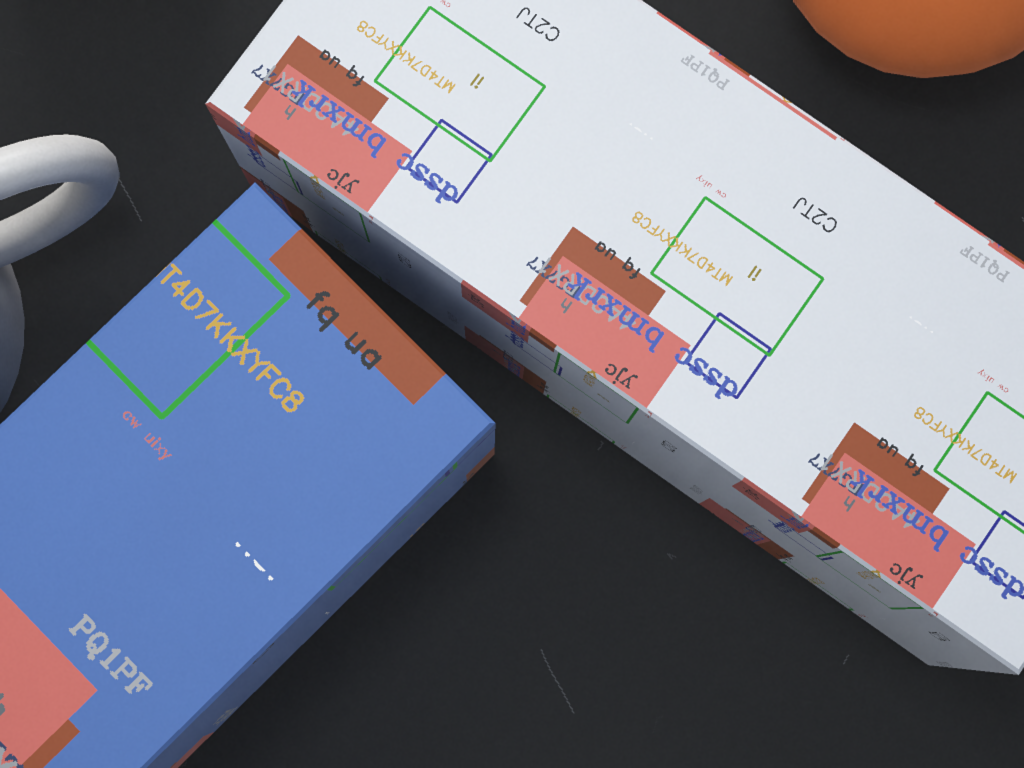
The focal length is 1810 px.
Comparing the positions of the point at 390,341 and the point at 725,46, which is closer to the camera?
the point at 390,341

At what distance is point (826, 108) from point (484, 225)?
121 millimetres

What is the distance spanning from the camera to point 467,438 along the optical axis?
0.359 metres

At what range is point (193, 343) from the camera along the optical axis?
36.1cm

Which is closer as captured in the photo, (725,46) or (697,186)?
(697,186)

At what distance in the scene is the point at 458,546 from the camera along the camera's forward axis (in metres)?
0.428

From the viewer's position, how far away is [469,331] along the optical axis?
41.7cm

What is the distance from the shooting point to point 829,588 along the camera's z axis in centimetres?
41.6

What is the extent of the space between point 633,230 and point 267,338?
0.251ft

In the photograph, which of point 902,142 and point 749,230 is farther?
point 902,142

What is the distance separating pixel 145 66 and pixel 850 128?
0.568ft

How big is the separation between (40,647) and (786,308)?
16.1 centimetres

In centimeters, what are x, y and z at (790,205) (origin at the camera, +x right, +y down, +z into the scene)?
(5.6, -3.6, 36.3)

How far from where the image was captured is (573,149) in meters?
0.364

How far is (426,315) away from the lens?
43.5cm

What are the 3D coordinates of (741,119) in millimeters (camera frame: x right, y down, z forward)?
(46, -53, 365)

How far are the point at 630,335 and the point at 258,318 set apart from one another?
74 mm

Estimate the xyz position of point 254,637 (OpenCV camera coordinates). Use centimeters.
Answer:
(-5.0, 5.0, 35.4)

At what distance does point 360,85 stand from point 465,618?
132 millimetres

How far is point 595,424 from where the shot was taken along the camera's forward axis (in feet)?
1.381

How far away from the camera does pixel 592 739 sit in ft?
1.386
